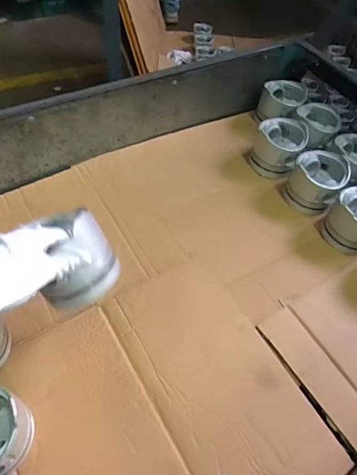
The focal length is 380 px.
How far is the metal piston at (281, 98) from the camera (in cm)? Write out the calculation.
Edge pixels: (258, 100), (307, 99)
Physical size ≈ 11.5 cm
Size in the image = √((307 - 258)² + (100 - 99)²) = 49 px
Distance = focal length × physical size / size in the image = 380 × 11.5 / 49 = 89.2 cm
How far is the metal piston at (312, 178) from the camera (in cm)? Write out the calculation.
Edge pixels: (333, 152), (302, 212)
Physical size ≈ 13.7 cm
Size in the image = √((333 - 302)² + (212 - 152)²) = 68 px
Distance = focal length × physical size / size in the image = 380 × 13.7 / 68 = 76.6 cm
